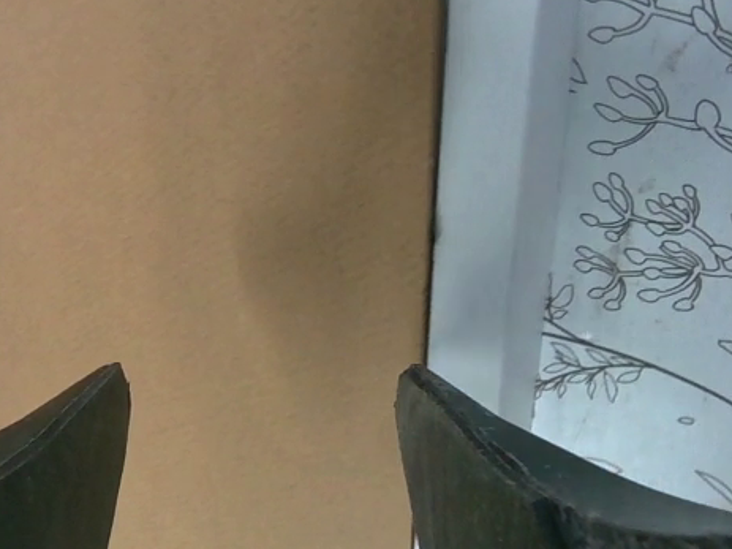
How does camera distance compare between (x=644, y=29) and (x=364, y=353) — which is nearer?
(x=644, y=29)

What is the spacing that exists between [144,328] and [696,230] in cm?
16.0

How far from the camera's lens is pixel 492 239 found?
16.2 cm

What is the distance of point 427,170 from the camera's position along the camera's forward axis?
166 mm

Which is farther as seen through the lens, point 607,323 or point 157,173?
point 157,173

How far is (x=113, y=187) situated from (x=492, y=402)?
13.4cm

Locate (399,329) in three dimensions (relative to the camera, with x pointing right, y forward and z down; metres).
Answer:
(0.008, 0.177, 0.014)

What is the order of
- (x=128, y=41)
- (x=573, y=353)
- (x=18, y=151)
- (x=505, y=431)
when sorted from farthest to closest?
(x=18, y=151) > (x=128, y=41) > (x=573, y=353) > (x=505, y=431)

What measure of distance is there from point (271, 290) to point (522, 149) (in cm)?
7.7

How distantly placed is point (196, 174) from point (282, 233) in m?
0.03

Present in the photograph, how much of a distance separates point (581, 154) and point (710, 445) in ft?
0.23

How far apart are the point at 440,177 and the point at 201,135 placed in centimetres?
7.1

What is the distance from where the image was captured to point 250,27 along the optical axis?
175 millimetres

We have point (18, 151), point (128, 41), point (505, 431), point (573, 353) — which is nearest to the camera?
point (505, 431)

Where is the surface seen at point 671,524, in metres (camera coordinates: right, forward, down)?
(0.027, 0.066, 0.023)

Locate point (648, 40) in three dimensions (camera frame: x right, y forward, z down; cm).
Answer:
(5.6, 14.7, -4.7)

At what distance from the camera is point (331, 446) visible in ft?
0.63

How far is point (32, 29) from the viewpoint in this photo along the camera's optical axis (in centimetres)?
21.3

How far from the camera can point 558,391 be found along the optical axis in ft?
0.57

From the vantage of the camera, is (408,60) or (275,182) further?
(275,182)

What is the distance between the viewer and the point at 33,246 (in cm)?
24.2

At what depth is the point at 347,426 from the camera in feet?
0.62

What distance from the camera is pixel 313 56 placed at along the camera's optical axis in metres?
0.17
